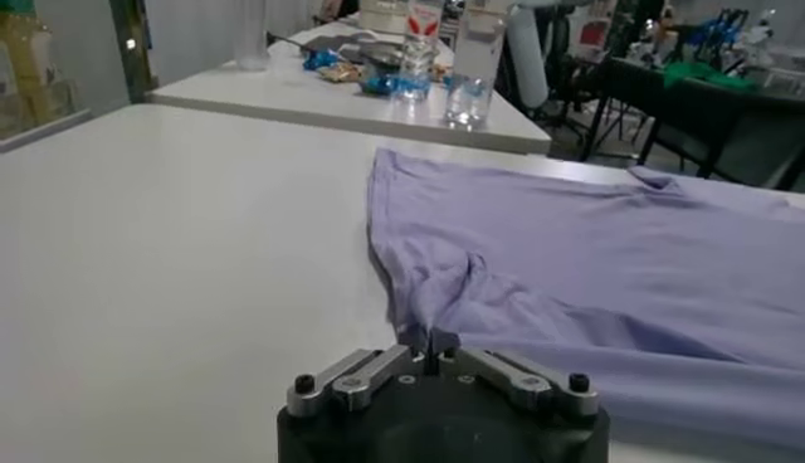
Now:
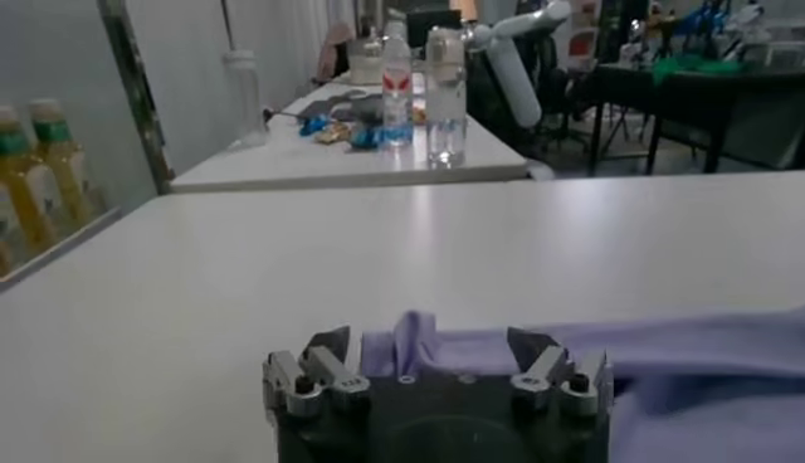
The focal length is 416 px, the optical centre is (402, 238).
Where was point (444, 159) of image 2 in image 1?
[463, 120]
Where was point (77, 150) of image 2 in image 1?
[41, 30]
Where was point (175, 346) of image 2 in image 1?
[147, 282]
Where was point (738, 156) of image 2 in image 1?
[727, 174]
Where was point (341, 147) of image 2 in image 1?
[349, 88]
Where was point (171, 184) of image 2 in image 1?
[153, 93]
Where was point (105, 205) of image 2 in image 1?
[72, 104]
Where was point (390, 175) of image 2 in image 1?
[401, 127]
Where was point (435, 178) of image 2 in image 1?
[451, 138]
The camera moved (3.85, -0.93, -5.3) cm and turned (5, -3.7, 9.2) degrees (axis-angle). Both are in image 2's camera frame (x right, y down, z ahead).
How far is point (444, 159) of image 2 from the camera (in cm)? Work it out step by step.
In image 1: (463, 120)
Lens distortion: small
Without the rotation = (463, 120) rotated by (-5, 3.7, -9.2) degrees = (472, 147)
Parallax in x = 472 - 444 = 28 px
Pixels from centre = 472 - 402 = 70 px
Depth = (focal length * move right - pixels from centre * move ahead) / parallax = (416 * 3.85 - 70 * (-5.3)) / 28 = (1601.6 - (-371)) / 28 = 1972.6 / 28 = 70.5 cm
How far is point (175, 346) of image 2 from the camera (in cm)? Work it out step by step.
In image 1: (147, 282)
Lens distortion: small
Without the rotation = (147, 282) rotated by (-5, 3.7, -9.2) degrees = (191, 354)
Parallax in x = 191 - 175 = 16 px
Pixels from centre = 191 - 402 = -211 px
Depth = (focal length * move right - pixels from centre * move ahead) / parallax = (416 * 3.85 - (-211) * (-5.3)) / 16 = (1601.6 - 1118.3) / 16 = 483.3 / 16 = 30.2 cm
